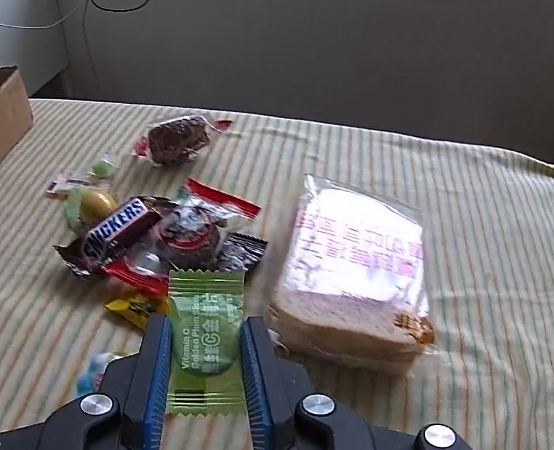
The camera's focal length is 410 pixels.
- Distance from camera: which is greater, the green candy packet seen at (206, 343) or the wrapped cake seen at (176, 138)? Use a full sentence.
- Of the green candy packet seen at (206, 343) and the wrapped cake seen at (176, 138), the one sitting further away is the wrapped cake.
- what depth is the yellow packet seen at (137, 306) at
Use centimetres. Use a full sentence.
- The yellow packet seen at (137, 306) has a depth from the camera of 20.6 centimetres.
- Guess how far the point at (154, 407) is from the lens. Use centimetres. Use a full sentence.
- The z-distance from the camera to the point at (154, 407) is 7.5 centimetres.
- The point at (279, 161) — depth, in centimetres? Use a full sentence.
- The distance between the lens and the point at (279, 161) is 32.4 centimetres.
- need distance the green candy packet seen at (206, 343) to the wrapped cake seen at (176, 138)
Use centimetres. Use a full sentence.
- The vector from the green candy packet seen at (206, 343) to the wrapped cake seen at (176, 138) has a length of 20.5 centimetres.
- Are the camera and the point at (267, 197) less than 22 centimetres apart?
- No.
